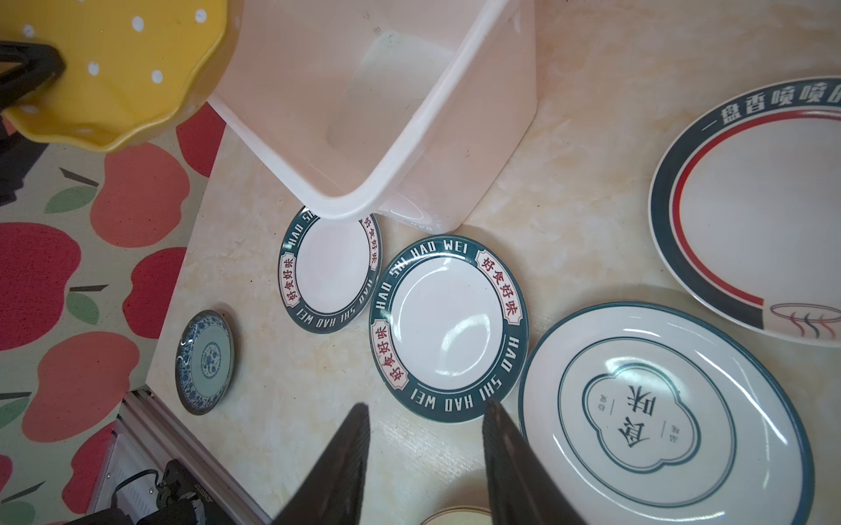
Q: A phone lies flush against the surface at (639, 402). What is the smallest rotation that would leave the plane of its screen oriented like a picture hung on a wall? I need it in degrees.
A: 89
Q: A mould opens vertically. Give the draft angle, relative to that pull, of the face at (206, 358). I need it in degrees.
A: 89
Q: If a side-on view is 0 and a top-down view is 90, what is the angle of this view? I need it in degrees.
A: 62
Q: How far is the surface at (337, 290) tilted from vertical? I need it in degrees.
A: 89
